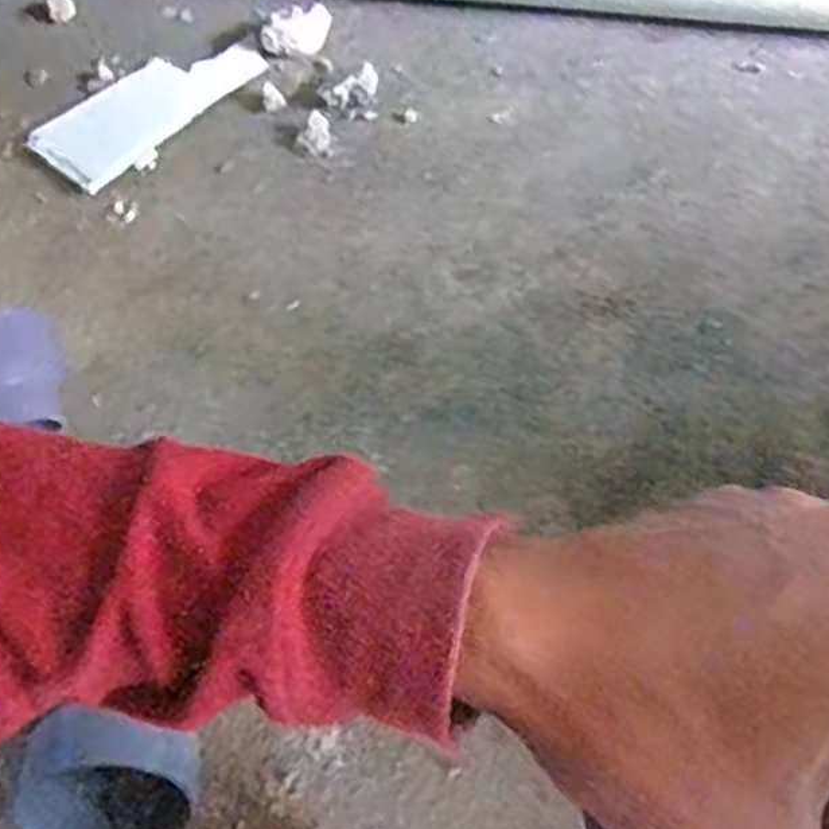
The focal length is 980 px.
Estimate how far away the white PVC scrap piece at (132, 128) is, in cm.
89.9
